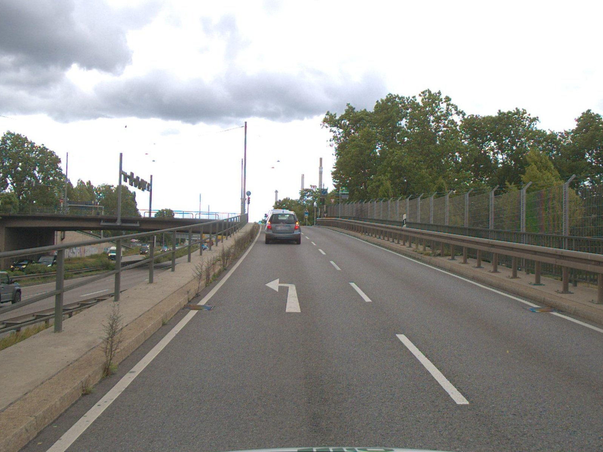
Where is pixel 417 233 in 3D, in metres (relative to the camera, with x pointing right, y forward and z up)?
(4.74, 24.89, -0.29)

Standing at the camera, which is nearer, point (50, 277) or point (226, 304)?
point (226, 304)

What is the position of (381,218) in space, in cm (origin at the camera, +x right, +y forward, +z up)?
(511, 3894, 46)

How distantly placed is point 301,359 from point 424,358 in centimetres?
141

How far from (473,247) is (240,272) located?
6619 mm

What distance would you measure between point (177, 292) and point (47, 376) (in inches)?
226

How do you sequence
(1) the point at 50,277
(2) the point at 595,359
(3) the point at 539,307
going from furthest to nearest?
(1) the point at 50,277 → (3) the point at 539,307 → (2) the point at 595,359

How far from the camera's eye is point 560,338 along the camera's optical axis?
8071 mm

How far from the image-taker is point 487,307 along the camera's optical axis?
1065 centimetres

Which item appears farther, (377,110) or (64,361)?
(377,110)

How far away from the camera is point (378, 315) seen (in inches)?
387

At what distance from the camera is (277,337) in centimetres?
801

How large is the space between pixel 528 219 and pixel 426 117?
52.7 m

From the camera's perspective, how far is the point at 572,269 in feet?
38.7

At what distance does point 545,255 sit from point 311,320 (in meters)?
6.09

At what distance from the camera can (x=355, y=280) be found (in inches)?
587

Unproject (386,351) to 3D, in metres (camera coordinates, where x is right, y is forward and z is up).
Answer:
(1.00, 7.16, -1.41)

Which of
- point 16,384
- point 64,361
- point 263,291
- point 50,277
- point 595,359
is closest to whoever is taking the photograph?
point 16,384

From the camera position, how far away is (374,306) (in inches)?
424

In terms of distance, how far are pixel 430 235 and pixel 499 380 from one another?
16973mm

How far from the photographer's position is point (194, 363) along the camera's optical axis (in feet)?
21.6

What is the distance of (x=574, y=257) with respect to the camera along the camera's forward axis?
1140 centimetres

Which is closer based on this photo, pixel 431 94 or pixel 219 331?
pixel 219 331
